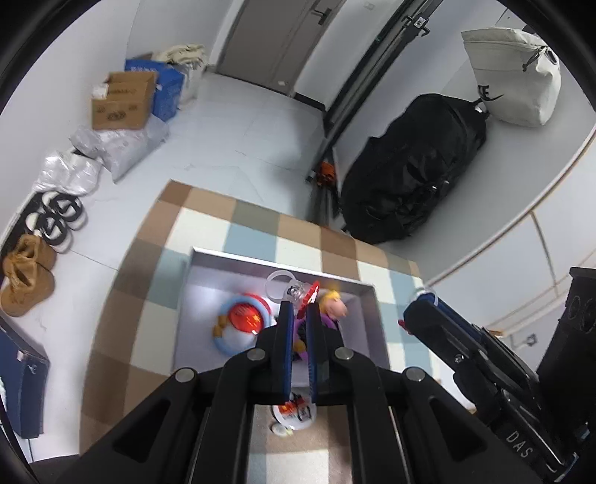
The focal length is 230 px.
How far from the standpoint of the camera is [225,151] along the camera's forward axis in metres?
1.020

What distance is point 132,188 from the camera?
679 mm

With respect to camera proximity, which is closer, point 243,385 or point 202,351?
point 243,385

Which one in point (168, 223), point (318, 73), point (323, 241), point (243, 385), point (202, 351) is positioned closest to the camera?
point (243, 385)

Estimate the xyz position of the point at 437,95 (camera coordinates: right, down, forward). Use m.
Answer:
(0.330, -0.373, 0.366)

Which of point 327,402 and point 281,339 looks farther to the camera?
point 281,339

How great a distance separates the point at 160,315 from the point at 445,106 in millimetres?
610

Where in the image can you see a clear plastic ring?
(280,285)

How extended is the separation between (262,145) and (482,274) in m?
1.205

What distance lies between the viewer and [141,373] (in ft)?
0.460

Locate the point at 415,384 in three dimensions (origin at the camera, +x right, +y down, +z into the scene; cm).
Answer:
(3.8, 4.2, 5.8)

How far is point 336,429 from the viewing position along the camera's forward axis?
0.595 feet

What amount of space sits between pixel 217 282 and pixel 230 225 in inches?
3.54

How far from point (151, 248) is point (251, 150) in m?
1.064

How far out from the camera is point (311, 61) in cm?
162.2

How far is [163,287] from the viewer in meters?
0.192

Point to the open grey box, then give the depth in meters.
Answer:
(367, 316), 0.226 meters

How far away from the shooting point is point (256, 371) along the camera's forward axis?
71 millimetres

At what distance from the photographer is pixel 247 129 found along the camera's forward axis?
1.230 m
